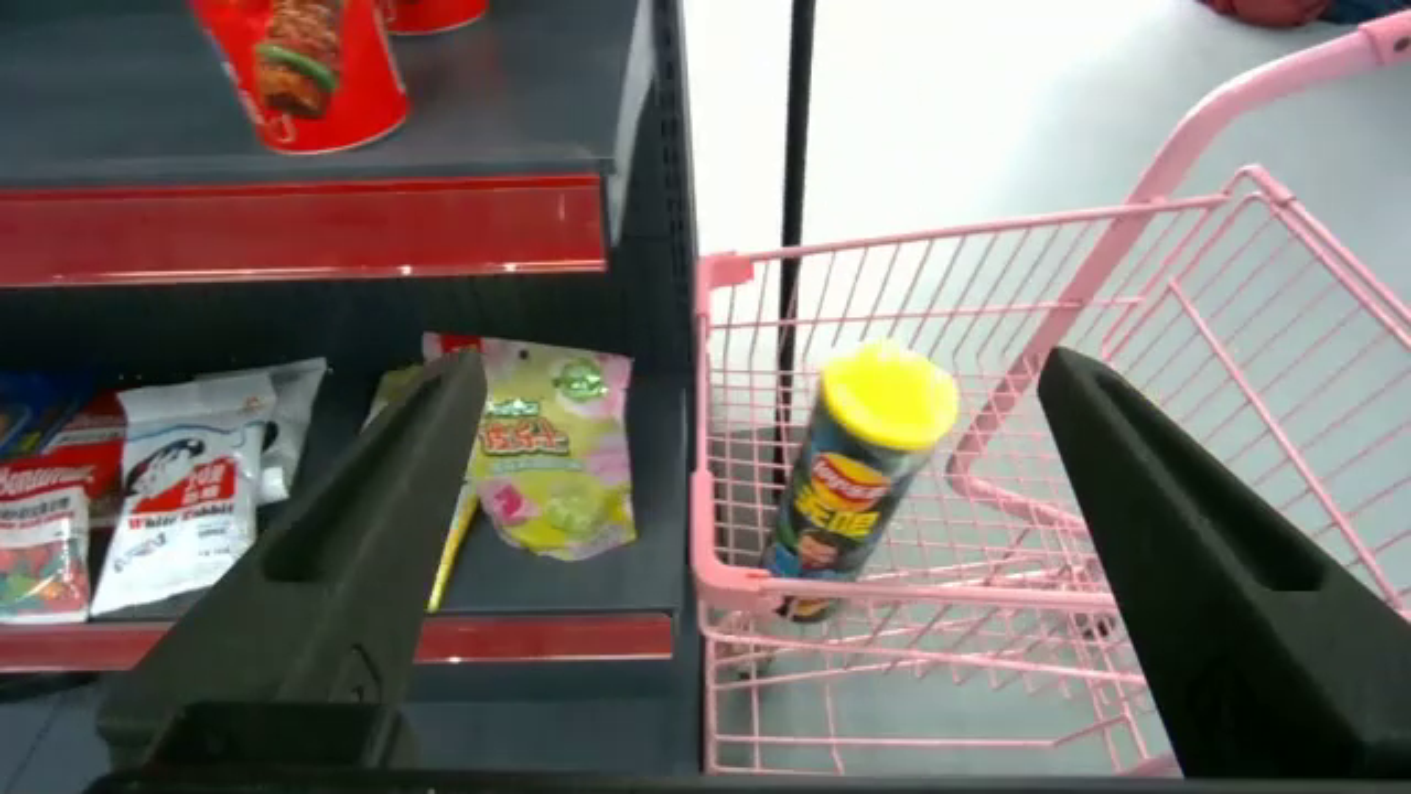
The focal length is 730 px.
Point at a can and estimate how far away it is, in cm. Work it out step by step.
Position in the image: (885, 415)
Endpoints: (805, 438), (900, 498)
Size in pixels = sqrt((900 - 805)^2 + (498 - 438)^2) = 112 px
True size ≈ 6.2 cm
Depth = focal length * true size / size in pixels = 730 * 6.2 / 112 = 40.4 cm
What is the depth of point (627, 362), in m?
0.554
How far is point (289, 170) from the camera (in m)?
0.313
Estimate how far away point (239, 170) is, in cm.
31.5
